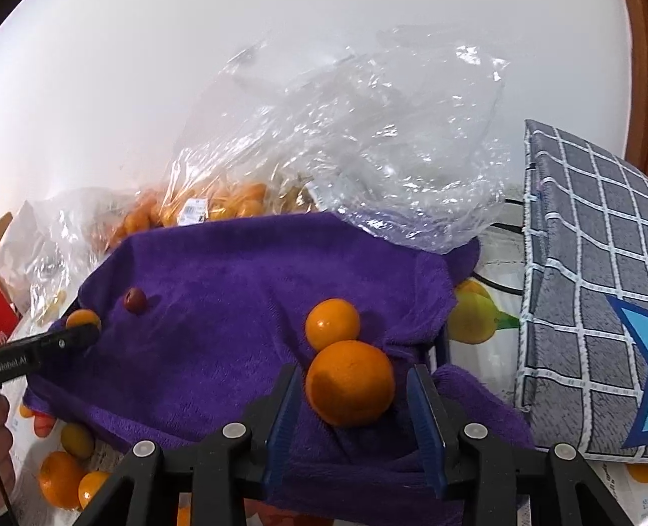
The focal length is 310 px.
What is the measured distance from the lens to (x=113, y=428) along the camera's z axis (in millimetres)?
122

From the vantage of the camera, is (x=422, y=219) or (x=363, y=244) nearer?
(x=422, y=219)

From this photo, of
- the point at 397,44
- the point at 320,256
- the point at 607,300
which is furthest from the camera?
the point at 320,256

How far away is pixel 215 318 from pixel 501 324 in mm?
209

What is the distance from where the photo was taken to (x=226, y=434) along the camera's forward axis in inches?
2.83

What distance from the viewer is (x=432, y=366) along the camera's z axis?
0.144 m

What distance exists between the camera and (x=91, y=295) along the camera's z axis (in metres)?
0.250

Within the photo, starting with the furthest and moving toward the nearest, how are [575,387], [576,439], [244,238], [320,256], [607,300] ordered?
1. [244,238]
2. [320,256]
3. [607,300]
4. [575,387]
5. [576,439]

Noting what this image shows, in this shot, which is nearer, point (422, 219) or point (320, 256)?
point (422, 219)

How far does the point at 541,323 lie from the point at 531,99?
0.345m

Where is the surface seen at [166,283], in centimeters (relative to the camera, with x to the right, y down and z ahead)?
(-15.9, 1.7, 28.0)

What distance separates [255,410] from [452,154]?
0.228m

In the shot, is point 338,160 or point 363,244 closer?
point 363,244

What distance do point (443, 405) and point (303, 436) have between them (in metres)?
0.083

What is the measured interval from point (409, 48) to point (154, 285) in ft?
1.004

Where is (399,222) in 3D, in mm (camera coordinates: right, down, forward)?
(55, -31, 224)

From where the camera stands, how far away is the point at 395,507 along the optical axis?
88mm

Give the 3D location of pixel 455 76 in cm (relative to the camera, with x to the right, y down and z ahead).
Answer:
(9.0, -13.8, 17.9)

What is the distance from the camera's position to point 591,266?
0.533ft

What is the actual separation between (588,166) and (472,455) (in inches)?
11.86

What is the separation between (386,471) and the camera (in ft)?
0.302

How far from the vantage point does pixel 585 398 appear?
0.101m

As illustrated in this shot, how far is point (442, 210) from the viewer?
0.219 meters
